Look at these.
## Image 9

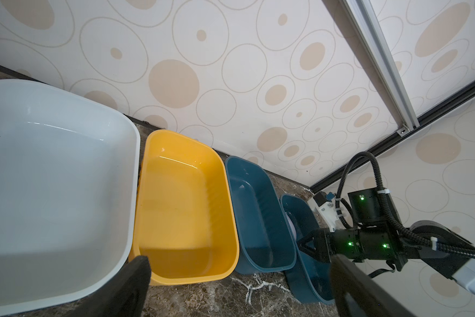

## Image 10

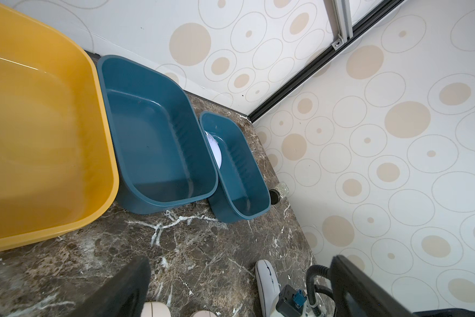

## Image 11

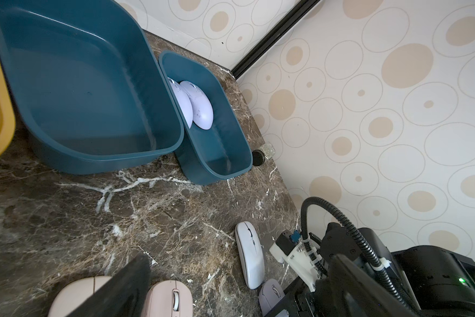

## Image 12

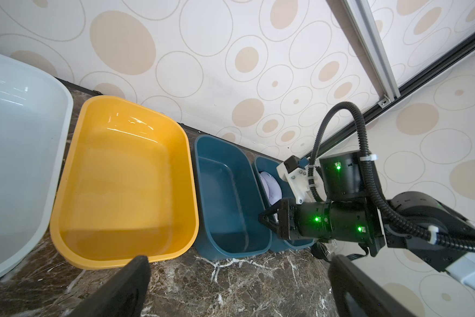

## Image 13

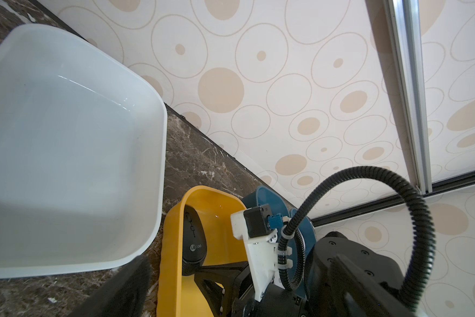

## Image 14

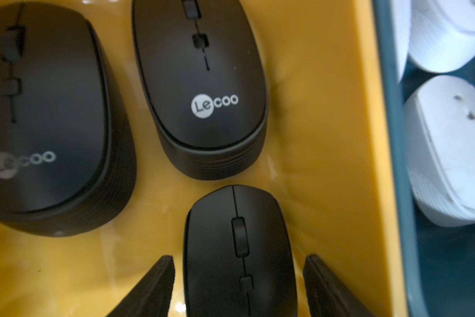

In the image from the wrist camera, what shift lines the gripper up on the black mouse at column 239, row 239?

0.0cm to the right and 1.9cm up

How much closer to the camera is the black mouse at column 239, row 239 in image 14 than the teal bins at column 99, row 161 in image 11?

8.8cm

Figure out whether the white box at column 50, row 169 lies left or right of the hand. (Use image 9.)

left

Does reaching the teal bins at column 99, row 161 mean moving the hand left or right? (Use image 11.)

left

